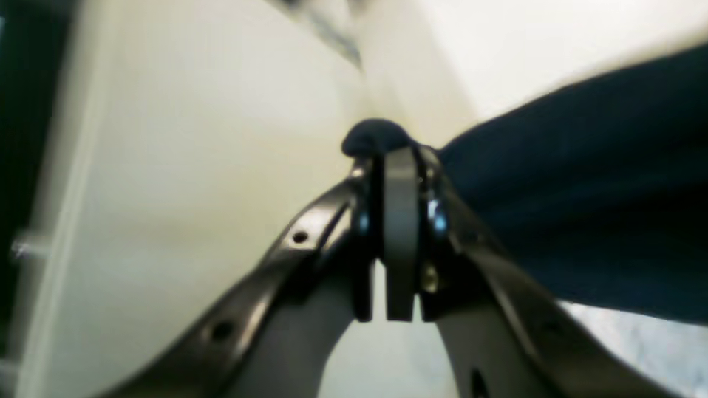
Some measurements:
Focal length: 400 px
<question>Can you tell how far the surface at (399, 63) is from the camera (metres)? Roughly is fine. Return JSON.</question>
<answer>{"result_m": 0.74}</answer>
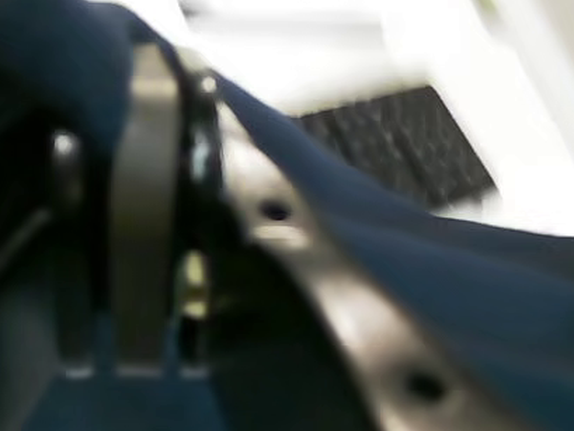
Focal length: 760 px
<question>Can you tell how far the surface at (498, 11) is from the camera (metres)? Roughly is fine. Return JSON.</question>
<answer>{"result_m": 0.70}</answer>
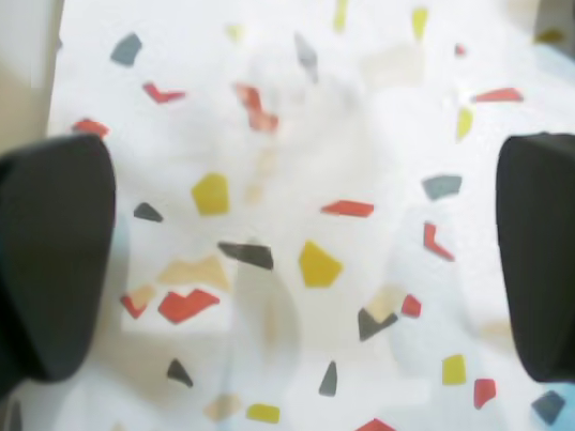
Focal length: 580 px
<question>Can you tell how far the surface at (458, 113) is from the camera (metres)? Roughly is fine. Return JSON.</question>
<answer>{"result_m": 0.16}</answer>
